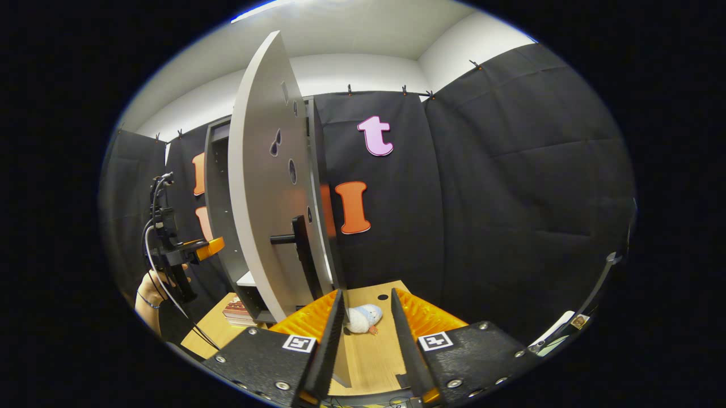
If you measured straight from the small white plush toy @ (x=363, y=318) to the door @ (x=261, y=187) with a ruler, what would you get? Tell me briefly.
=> ~63.8 centimeters
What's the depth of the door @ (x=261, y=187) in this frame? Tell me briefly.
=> I'd say 14.6 centimeters.
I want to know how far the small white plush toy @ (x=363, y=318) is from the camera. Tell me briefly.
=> 55.4 centimeters, roughly.
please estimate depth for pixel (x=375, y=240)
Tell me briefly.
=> About 100.6 centimeters.
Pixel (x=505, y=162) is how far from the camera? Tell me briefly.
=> Estimated at 59.7 centimeters.
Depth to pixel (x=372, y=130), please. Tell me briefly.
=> Roughly 97.3 centimeters from the viewpoint.
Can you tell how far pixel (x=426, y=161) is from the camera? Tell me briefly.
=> It's 101.7 centimeters away.
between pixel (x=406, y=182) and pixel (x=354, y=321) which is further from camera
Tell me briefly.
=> Pixel (x=406, y=182) is further.
